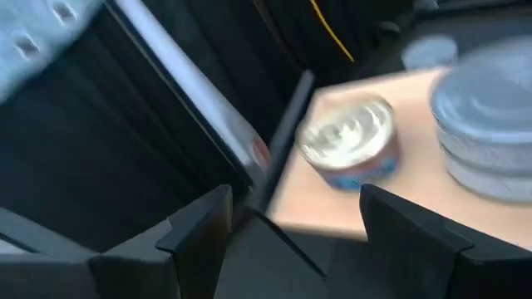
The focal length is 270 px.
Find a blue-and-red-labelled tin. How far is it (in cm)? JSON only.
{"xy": [347, 142], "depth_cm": 22.5}
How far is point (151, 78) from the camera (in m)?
1.103
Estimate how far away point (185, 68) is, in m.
1.114
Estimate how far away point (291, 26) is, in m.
1.758
